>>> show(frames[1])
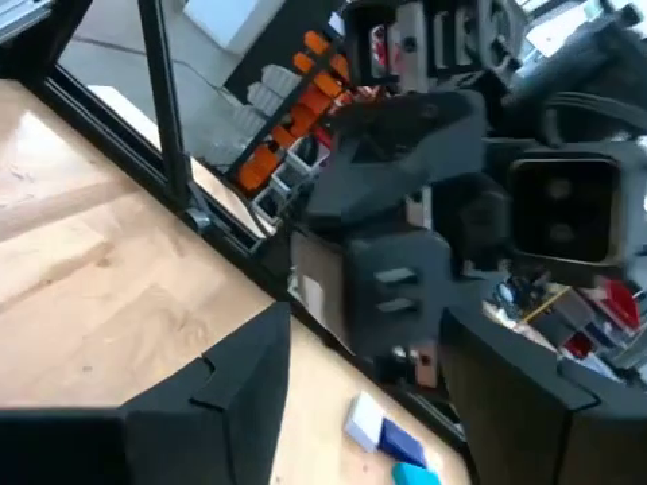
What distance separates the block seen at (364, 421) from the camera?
The depth is 44.8 cm.
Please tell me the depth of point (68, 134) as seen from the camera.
That's 48.0 cm.
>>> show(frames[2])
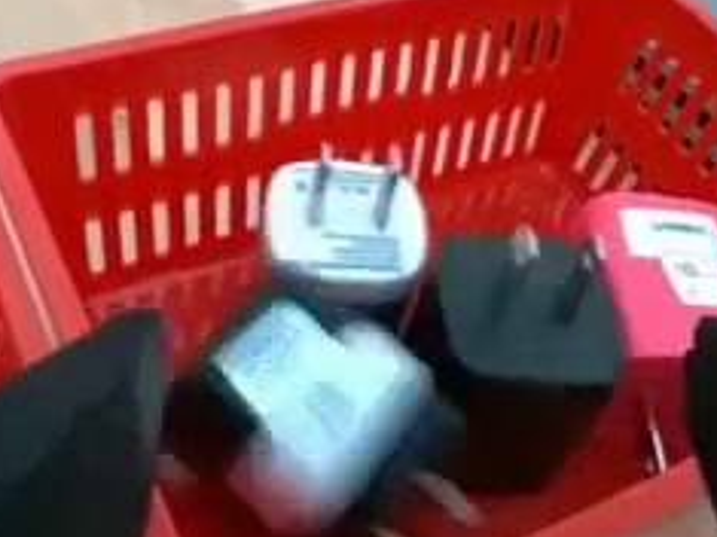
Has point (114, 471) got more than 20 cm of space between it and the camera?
No
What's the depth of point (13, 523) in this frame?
About 6.9 cm from the camera.
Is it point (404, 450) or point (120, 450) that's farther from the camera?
I'd go with point (404, 450).
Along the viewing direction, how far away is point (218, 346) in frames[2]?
It's roughly 16.3 cm from the lens.
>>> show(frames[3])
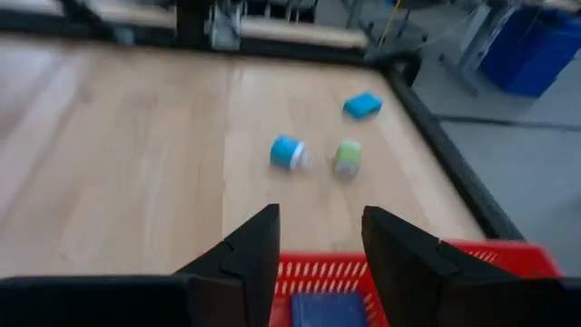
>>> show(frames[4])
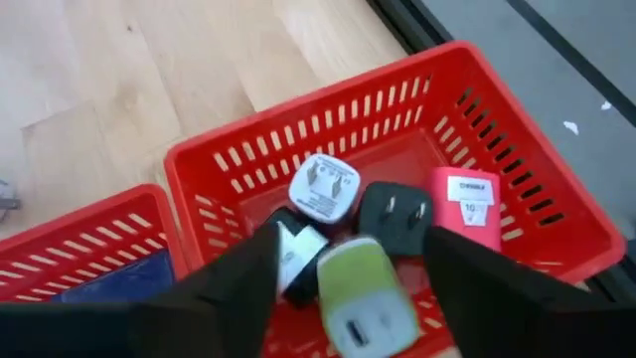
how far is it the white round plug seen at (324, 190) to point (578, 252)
Around 9.6 cm, point to point.
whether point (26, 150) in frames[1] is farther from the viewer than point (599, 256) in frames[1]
Yes
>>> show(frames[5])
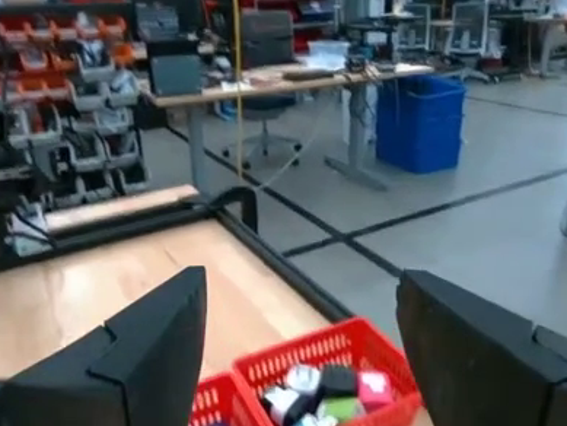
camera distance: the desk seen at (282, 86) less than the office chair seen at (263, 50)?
Yes
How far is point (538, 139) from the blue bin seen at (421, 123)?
Looks like 138.9 cm.
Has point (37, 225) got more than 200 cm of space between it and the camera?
No
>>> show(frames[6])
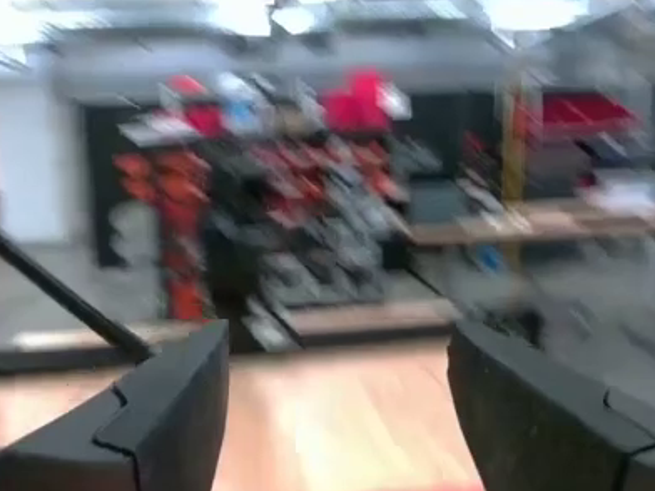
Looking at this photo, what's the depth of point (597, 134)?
377.7 cm from the camera.
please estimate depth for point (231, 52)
Approximately 405.3 cm.
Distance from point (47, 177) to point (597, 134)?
roughly 400.9 cm
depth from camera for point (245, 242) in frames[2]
21.4 cm or so.
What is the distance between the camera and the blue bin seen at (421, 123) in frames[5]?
Approximately 311.4 cm.
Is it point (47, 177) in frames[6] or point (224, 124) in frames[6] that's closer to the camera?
Looks like point (224, 124) in frames[6].
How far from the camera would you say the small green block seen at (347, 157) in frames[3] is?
Roughly 35.4 cm from the viewpoint.
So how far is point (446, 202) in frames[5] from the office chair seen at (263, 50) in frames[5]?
Close to 151.1 cm.
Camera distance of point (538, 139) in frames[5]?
Point (538, 139) in frames[5] sits about 389.8 cm away.
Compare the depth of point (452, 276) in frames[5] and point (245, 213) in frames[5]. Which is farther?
That would be point (452, 276) in frames[5].
